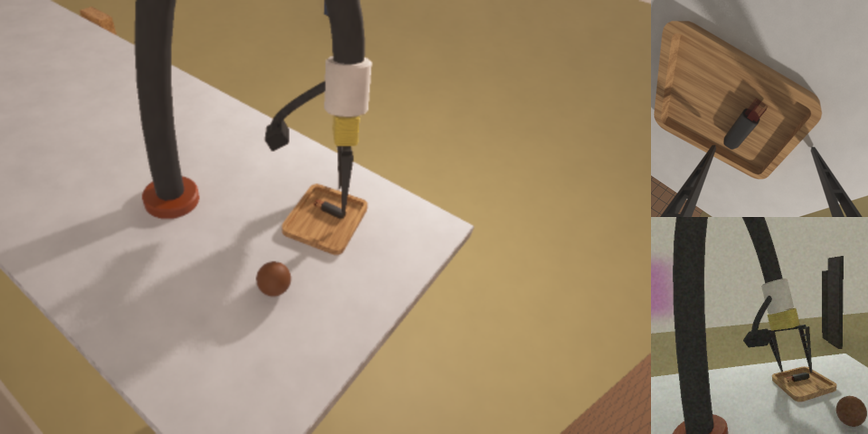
The tray @ (721, 95) to the plug @ (744, 124), how far?
Estimated: 3.3 cm.
depth of the spot at pixel (651, 55)
The depth is 13.7 cm.
I want to know how far the plug @ (744, 124) is from the camera.
Somewhere near 12.6 cm.
How far is it from the spot at pixel (767, 39) over to the spot at pixel (680, 19)?
That's roughly 6.6 cm.
Range to the tray @ (721, 95)?
Maybe 13.5 cm.
Is the spot at pixel (852, 181) out past 40 cm from the camera?
no
Say the depth of the spot at pixel (744, 164).
The depth is 16.4 cm.
